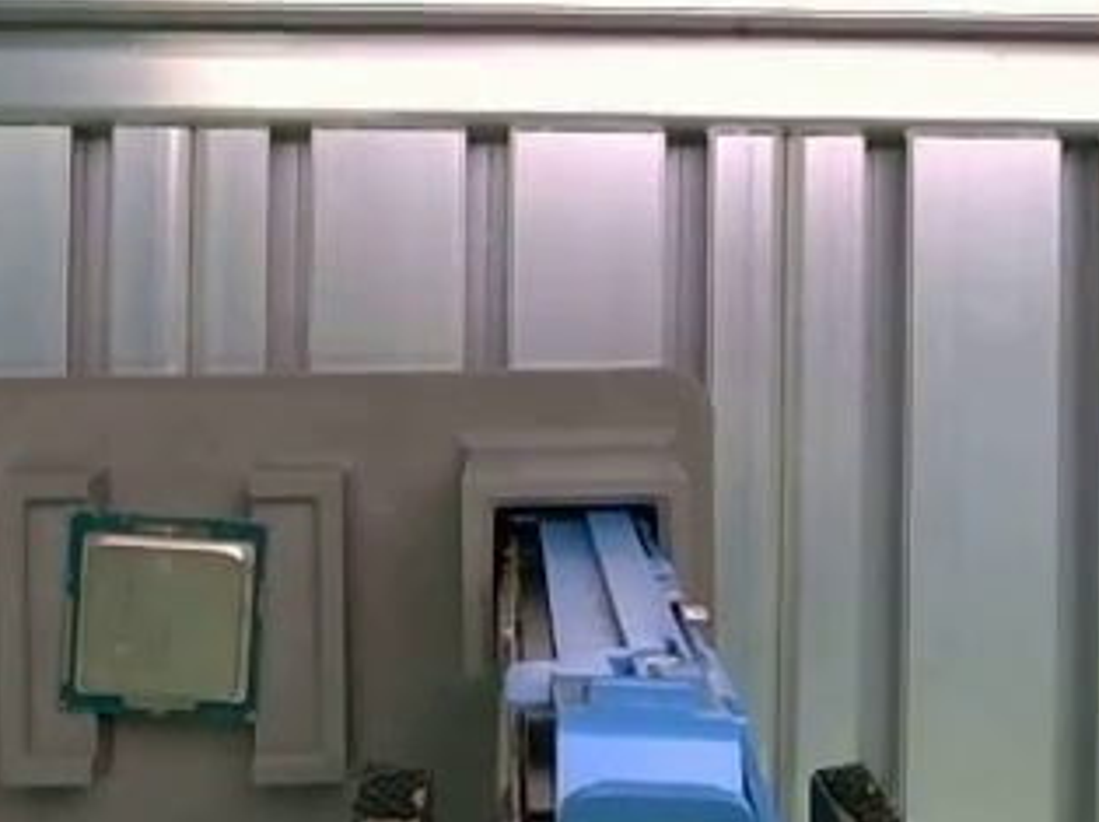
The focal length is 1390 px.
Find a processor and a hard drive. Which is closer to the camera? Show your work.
Processor: at (159, 617), depth ≈ 25.3 cm
Hard drive: at (631, 753), depth ≈ 11.4 cm
Compare the depths: 11.4 < 25.3
Closer: hard drive
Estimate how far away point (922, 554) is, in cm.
27.4
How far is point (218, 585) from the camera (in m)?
0.25
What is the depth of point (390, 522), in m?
0.26
